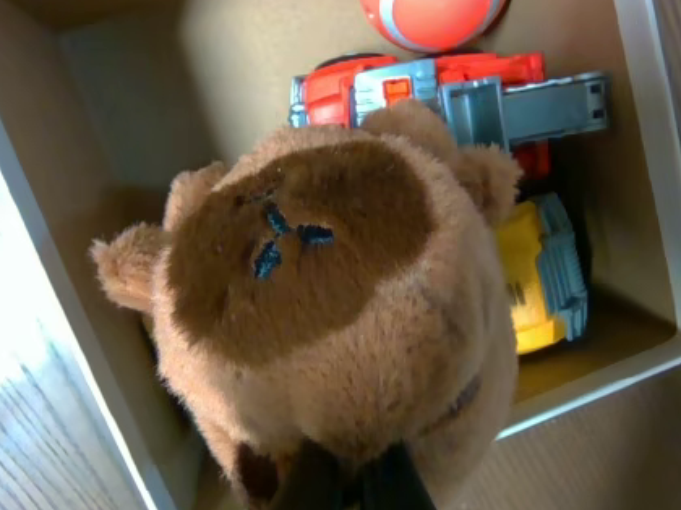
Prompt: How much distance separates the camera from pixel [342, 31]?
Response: Roughly 23.8 cm

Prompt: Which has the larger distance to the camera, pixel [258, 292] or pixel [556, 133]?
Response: Pixel [556, 133]

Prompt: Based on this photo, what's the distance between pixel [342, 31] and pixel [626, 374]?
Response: Roughly 18.3 cm

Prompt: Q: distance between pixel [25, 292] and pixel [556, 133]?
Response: Roughly 22.9 cm

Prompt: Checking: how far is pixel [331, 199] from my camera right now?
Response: Roughly 9.5 cm

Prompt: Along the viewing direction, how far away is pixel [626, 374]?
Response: Roughly 17.9 cm

